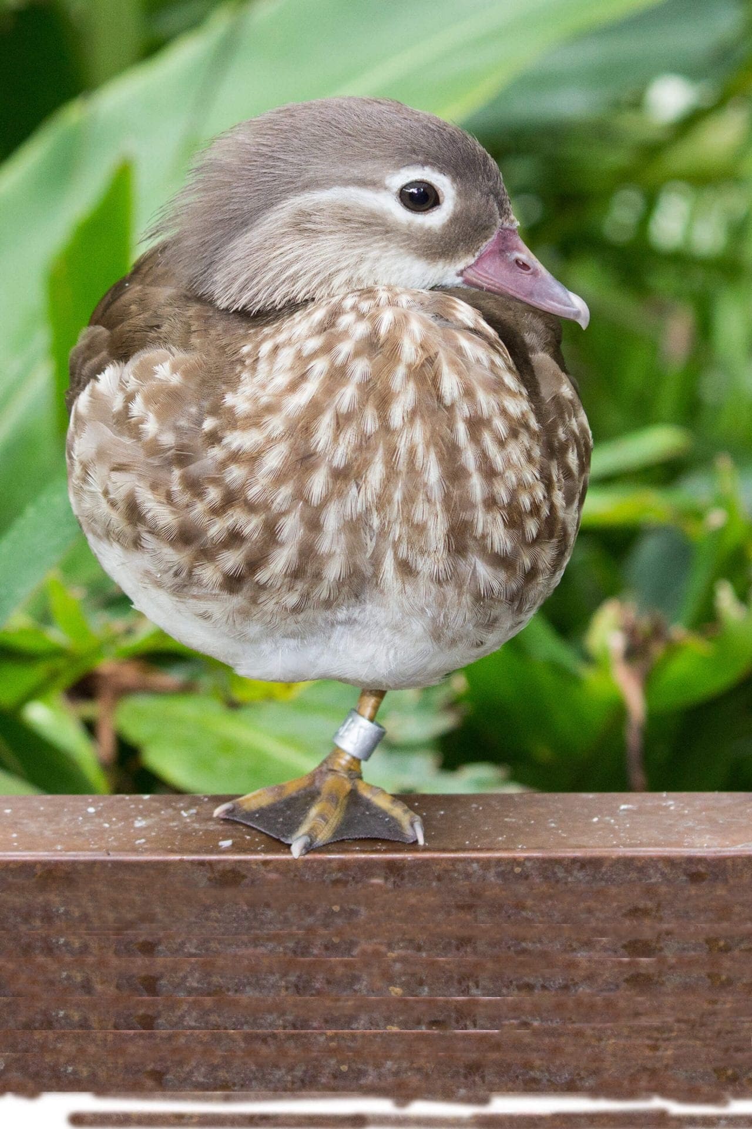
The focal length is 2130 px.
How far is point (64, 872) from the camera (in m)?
0.56
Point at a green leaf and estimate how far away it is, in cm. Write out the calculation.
Position in the image: (262, 733)
Opposite edges: (126, 740), (455, 716)
Apparent size = √((455 − 126)² + (740 − 716)²) = 330 px
Real size ≈ 12.3 cm
Depth = focal length × real size ÷ apparent size = 2130 × 12.3 ÷ 330 = 79.4 cm
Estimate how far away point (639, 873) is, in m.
0.56
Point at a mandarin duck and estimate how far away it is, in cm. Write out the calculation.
Position in the image: (333, 424)
Opposite edges: (321, 842), (344, 97)
Apparent size = √((344 − 321)² + (842 − 97)²) = 745 px
Real size ≈ 18.9 cm
Depth = focal length × real size ÷ apparent size = 2130 × 18.9 ÷ 745 = 54.0 cm
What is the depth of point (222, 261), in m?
0.54
